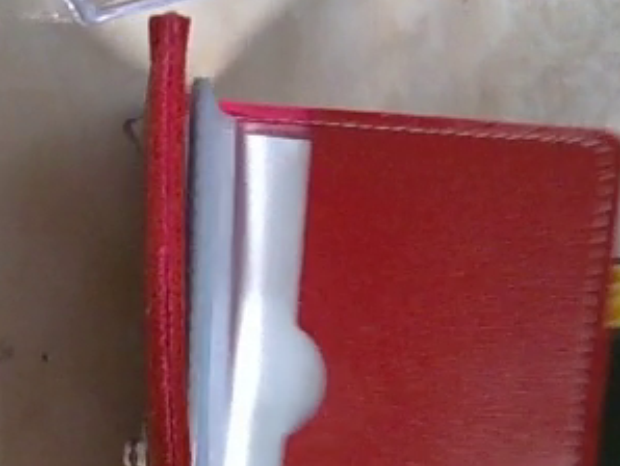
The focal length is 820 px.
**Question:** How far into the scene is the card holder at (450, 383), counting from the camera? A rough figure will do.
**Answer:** 149 mm

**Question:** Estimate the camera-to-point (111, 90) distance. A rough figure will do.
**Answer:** 138 mm

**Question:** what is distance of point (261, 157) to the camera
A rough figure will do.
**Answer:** 134 mm

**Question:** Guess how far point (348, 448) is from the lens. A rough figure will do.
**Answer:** 150 mm

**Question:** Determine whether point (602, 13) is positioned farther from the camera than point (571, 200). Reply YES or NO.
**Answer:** YES

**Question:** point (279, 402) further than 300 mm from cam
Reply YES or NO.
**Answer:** NO

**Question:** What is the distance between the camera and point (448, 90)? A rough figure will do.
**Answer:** 259 mm

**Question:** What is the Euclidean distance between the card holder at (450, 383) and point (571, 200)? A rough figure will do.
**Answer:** 37 mm

